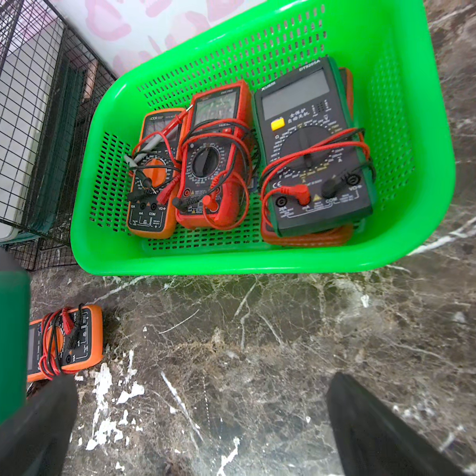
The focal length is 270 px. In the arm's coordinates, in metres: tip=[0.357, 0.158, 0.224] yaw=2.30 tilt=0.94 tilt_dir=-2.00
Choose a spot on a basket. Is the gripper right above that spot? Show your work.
Basket: pixel (235, 263)
Where the gripper would land: (302, 365)
Offset right in the picture ≈ -0.028 m
Offset up in the picture ≈ 0.076 m
Picture right, in the arm's axes = (cos(yaw), sin(yaw)) = (cos(2.30), sin(2.30)) = (-0.666, 0.746)
Picture up, in the arm's axes = (-sin(yaw), cos(yaw)) = (-0.746, -0.666)
Move = offset right * picture right + offset up * picture up = -0.028 * (-0.666, 0.746) + 0.076 * (-0.746, -0.666) = (-0.038, -0.072) m
Goal = tip + move = (0.357, 0.158) + (-0.038, -0.072) = (0.319, 0.086) m
Distance to move = sqrt((-0.038)^2 + (-0.072)^2) = 0.081 m
Lined up (within 0.02 m)? 0.081 >= 0.02, so no
